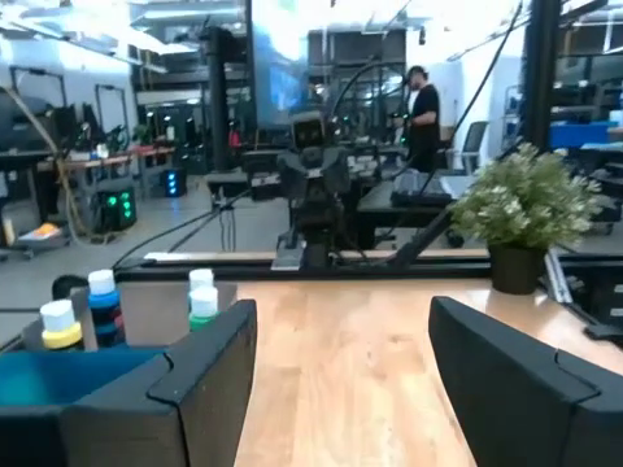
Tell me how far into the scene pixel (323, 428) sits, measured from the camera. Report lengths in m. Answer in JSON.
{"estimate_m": 0.375}
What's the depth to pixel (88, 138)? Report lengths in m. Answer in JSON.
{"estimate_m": 4.582}
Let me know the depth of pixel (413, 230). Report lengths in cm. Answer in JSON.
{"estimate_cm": 106.1}
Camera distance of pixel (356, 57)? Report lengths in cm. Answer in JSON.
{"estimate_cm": 464.7}
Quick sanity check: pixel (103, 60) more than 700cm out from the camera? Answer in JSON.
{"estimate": false}
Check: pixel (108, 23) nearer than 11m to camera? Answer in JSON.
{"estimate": true}
